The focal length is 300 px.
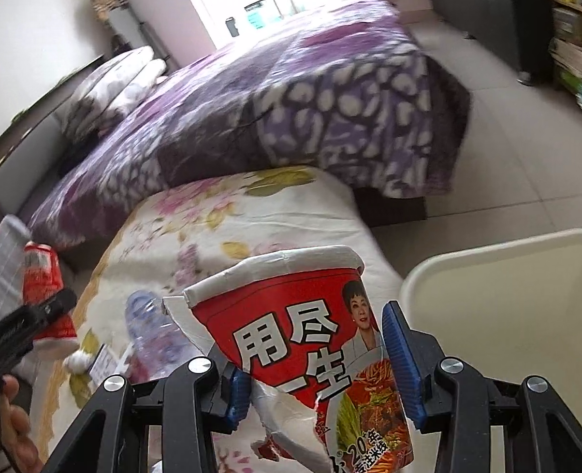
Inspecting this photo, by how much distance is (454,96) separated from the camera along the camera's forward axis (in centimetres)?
38.6

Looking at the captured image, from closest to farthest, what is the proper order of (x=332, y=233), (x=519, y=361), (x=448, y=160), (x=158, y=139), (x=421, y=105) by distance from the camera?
(x=519, y=361)
(x=332, y=233)
(x=421, y=105)
(x=448, y=160)
(x=158, y=139)

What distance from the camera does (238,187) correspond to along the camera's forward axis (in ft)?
1.53

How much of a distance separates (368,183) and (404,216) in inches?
7.03

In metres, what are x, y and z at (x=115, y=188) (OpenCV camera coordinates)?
(-0.459, -0.123, 0.672)

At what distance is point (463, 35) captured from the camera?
1192mm

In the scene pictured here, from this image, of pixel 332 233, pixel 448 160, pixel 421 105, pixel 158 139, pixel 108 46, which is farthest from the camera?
pixel 108 46

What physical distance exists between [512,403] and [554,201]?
656 millimetres

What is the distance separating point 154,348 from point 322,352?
0.24m

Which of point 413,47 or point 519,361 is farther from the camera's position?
point 413,47

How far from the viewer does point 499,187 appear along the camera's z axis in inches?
21.67

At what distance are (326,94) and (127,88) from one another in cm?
165.1

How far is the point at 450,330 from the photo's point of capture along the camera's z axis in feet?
0.74

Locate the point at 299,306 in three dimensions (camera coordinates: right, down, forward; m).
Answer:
(0.003, 0.022, 0.094)

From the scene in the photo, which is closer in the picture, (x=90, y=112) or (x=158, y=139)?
(x=158, y=139)

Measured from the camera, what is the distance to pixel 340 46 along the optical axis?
48.6 centimetres

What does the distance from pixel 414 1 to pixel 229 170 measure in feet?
7.13

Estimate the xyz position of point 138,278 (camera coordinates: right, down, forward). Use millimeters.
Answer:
(-250, 66, 436)

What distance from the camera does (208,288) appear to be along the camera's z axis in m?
0.10

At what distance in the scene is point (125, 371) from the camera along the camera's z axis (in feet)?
0.96

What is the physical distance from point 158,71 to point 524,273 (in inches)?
87.41

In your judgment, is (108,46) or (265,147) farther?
(108,46)

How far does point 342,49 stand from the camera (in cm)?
47.0
